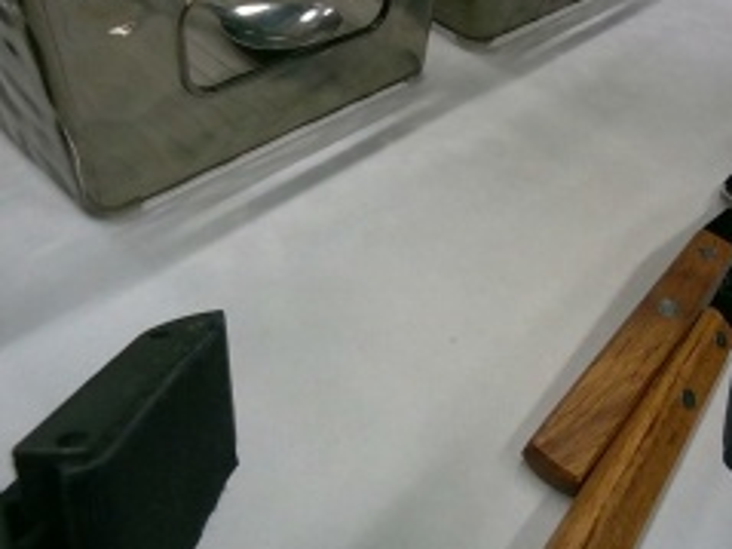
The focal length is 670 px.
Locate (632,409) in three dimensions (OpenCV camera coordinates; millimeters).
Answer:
(68, 35, 163)

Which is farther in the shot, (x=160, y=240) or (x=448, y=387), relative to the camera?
(x=160, y=240)

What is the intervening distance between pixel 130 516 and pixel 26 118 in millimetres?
168

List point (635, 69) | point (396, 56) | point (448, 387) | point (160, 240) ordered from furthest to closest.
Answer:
point (635, 69) → point (396, 56) → point (160, 240) → point (448, 387)

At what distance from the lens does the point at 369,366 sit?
0.181m

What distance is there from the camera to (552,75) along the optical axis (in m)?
0.296

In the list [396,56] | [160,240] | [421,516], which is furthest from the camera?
[396,56]

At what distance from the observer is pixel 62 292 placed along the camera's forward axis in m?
0.190

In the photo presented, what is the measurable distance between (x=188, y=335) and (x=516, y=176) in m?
0.176

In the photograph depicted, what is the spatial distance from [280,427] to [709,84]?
0.865 feet

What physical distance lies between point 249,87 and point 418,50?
0.085 meters

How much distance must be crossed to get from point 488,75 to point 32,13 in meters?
0.184

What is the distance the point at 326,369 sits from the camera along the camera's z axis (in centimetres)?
17.9

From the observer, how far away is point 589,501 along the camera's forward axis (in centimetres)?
14.1

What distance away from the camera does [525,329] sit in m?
0.193

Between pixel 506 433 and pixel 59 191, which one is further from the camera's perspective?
pixel 59 191

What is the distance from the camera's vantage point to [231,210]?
21.8cm

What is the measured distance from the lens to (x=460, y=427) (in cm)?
16.9

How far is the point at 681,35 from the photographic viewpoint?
0.336 meters

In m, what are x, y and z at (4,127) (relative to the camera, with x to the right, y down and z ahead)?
(-0.114, -0.047, 0.224)

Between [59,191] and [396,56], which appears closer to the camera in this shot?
[59,191]

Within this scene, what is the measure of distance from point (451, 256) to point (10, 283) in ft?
0.414

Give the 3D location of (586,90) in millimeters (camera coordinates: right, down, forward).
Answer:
(98, -81, 289)
